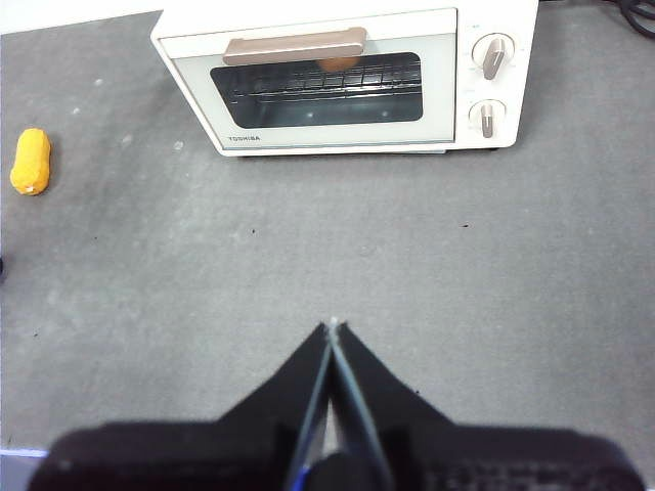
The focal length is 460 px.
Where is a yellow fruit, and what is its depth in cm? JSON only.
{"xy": [31, 161], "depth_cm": 65.8}
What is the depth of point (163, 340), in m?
0.505
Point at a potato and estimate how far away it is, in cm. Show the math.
Position in the image: (337, 62)
Endpoints: (320, 66), (356, 62)
Size in pixels = sqrt((356 - 320)**2 + (66 - 62)**2) = 36 px
Actual size ~ 3.8 cm
Distance from the camera = focal length * actual size / size in pixels = 460 * 3.8 / 36 = 48.6 cm
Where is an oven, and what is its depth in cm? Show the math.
Position in the image: (449, 92)
Endpoints: (174, 78), (526, 78)
Size in pixels = 526 - 174 = 352 px
Actual size ~ 36.2 cm
Distance from the camera = focal length * actual size / size in pixels = 460 * 36.2 / 352 = 47.3 cm
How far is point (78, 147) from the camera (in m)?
0.705
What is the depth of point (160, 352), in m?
0.498
